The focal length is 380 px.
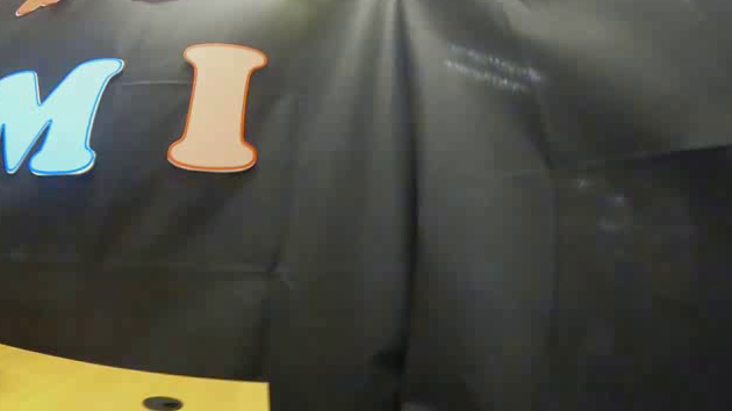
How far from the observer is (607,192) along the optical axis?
39.3 centimetres

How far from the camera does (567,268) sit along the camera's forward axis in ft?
1.311

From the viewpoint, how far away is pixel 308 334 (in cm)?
55.1

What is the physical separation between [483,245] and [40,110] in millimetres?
794

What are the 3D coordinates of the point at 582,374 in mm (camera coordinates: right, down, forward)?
(271, 207, 344)

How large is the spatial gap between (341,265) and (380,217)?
10.6 centimetres

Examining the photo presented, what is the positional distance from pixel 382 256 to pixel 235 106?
0.388 m

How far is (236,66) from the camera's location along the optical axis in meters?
0.622

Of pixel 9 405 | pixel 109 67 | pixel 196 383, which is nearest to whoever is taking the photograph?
pixel 9 405

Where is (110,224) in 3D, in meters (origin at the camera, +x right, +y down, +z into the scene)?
(-0.415, 0.021, 0.506)

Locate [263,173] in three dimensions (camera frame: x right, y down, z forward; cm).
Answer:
(-17.2, -6.5, 61.5)

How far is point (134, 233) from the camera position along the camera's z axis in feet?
1.702

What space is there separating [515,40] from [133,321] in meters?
0.818

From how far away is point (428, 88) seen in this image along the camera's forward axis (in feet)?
1.911

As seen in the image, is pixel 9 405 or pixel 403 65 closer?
pixel 9 405

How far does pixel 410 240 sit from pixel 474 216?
12.5 cm

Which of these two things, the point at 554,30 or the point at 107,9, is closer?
the point at 554,30

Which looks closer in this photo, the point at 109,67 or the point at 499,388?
the point at 499,388

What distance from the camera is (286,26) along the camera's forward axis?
683mm

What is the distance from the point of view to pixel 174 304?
0.521 metres

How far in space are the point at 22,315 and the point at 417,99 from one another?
0.813 m

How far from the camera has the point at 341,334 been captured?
54.2 cm

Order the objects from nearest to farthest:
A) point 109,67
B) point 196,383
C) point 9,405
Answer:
point 9,405
point 196,383
point 109,67
